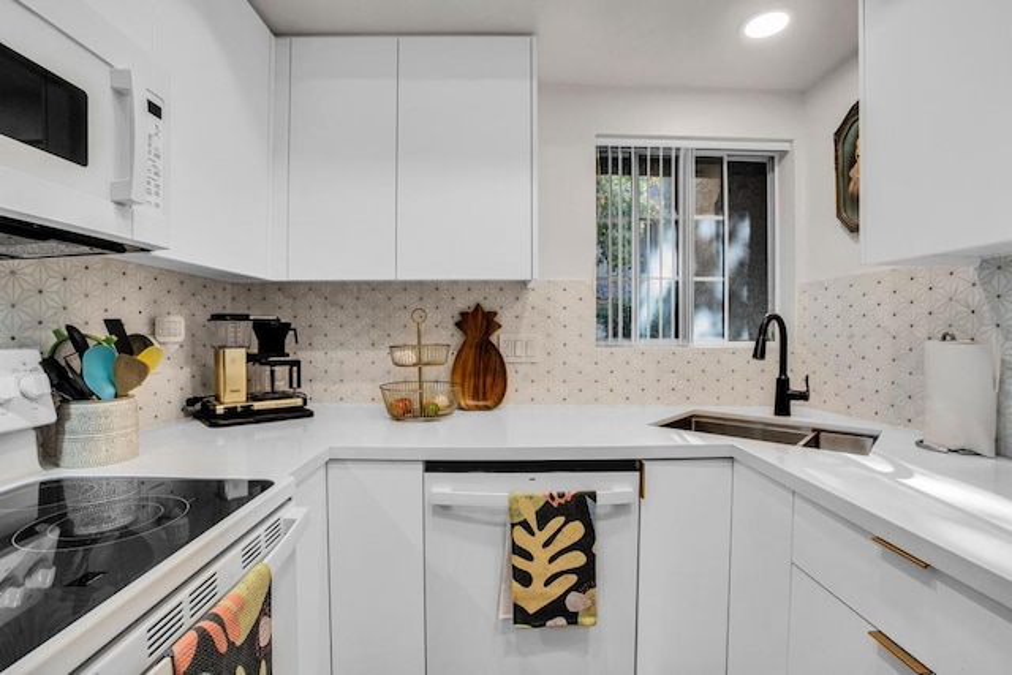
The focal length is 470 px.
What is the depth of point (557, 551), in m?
1.301
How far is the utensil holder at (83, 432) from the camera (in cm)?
107.8
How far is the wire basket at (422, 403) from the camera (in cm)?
168.3
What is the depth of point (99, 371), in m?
1.124
